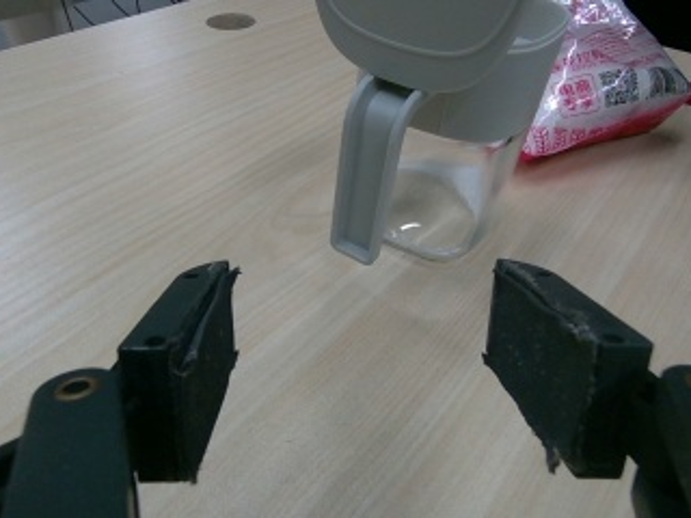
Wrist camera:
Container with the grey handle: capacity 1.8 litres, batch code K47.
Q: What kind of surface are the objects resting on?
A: They are resting on a light tabletop with a wood-grain look.
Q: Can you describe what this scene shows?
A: A clear container with a grey top and handle stands on a light wood-grain table, with a pink and white plastic packet behind it. Two black gripper fingers reach in from the bottom of the view, with nothing held between them.
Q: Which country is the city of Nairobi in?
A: Kenya
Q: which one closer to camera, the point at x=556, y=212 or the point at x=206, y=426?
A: The point at x=206, y=426
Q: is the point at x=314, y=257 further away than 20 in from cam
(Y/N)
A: N
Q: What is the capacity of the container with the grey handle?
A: 1.8 litres
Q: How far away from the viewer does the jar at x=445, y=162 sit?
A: Approx. 11 in
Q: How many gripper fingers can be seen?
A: Two gripper fingers can be seen.
